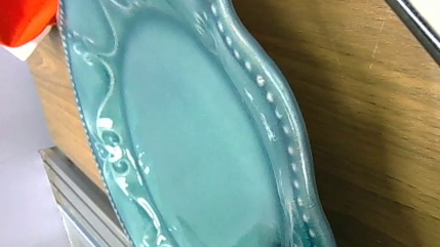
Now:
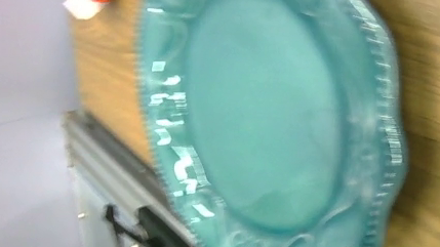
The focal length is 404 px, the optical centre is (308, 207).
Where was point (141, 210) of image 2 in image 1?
out of view
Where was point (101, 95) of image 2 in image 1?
[67, 134]
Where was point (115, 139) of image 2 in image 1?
[88, 179]
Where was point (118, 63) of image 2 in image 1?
[74, 101]
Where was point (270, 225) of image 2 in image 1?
out of view
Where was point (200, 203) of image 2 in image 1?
out of view
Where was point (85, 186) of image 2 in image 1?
[74, 223]
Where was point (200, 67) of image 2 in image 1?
[136, 111]
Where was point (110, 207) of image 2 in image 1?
out of view
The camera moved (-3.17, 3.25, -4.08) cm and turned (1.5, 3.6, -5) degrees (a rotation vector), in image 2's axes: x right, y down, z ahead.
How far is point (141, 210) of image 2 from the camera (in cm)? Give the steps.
In image 1: out of view, so can't triangulate
Estimated depth ≈ 38.4 cm
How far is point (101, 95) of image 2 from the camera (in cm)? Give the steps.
In image 1: (67, 134)
Lens distortion: small
Corrected for the turn = (67, 134) rotated by (-1.5, -3.6, 5) degrees = (40, 120)
Shift in x = 40 - 101 = -61 px
Pixels from centre = 40 - 308 = -268 px
Depth = (focal length * move right - pixels from centre * move ahead) / shift = (404 * (-3.17) - (-268) * (-4.08)) / (-61) = (-1280.68 - 1093.44) / (-61) = -2374.12 / (-61) = 38.9 cm
